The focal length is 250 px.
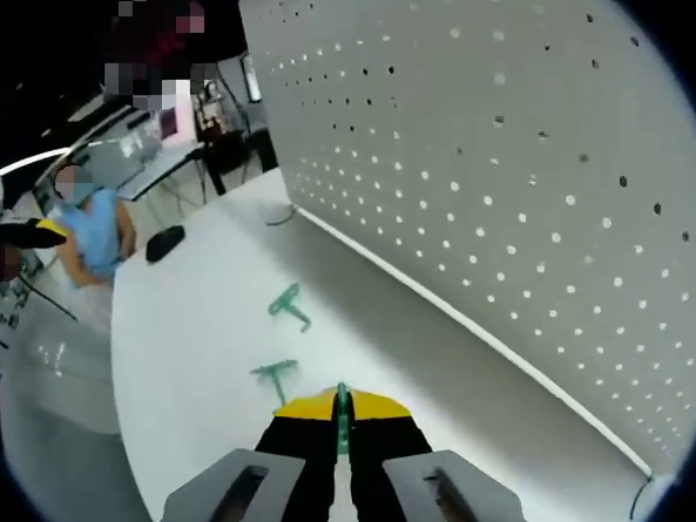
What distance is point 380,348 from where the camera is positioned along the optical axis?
20.9cm

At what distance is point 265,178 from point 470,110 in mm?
514

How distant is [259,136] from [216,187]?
195.0 centimetres

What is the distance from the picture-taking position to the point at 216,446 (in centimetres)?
14.8

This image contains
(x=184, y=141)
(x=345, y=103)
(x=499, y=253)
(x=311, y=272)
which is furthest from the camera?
(x=184, y=141)

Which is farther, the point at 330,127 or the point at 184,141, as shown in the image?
the point at 184,141

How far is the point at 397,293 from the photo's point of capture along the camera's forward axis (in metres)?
0.252

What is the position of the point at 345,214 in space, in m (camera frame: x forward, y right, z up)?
(0.289, -0.003, 0.055)

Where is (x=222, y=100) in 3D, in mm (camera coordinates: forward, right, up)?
(3229, -2122, 2817)

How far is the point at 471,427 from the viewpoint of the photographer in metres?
0.144

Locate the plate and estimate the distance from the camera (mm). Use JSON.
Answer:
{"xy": [514, 161], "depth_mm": 108}

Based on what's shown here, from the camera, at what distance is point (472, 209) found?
0.496ft

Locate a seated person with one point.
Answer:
[86,231]

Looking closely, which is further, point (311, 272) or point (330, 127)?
point (311, 272)

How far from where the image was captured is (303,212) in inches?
15.26

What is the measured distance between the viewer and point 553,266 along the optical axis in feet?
0.381

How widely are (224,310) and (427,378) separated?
23.0 centimetres

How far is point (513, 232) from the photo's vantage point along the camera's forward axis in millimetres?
133

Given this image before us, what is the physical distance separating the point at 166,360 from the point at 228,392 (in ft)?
0.342
